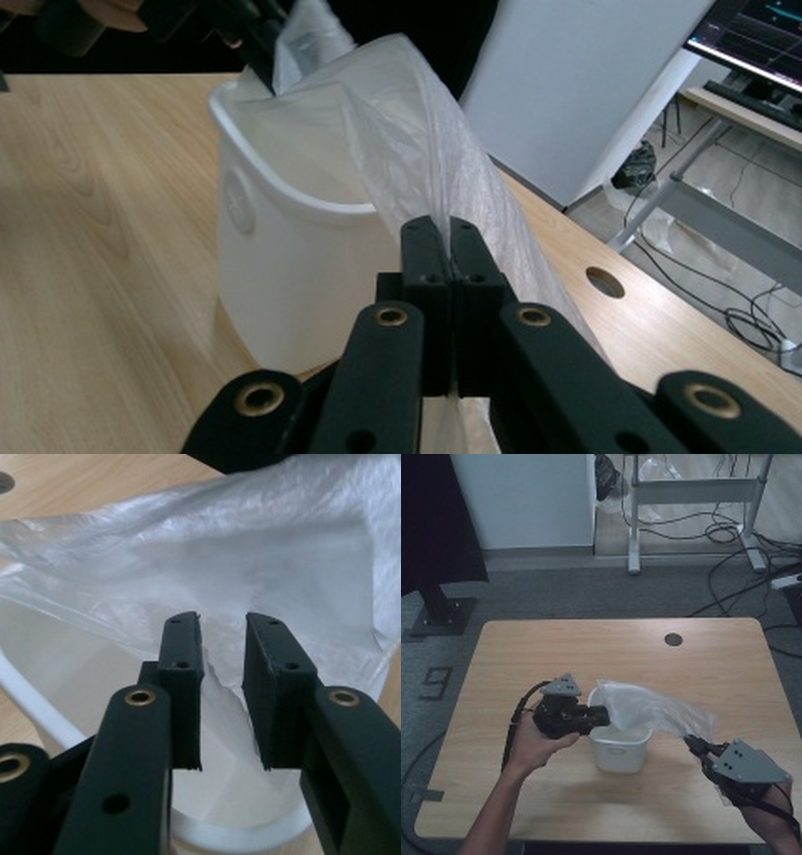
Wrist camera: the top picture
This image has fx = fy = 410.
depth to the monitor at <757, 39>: 135.9 centimeters
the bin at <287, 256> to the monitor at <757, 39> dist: 182.2 centimeters
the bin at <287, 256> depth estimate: 19.8 centimeters
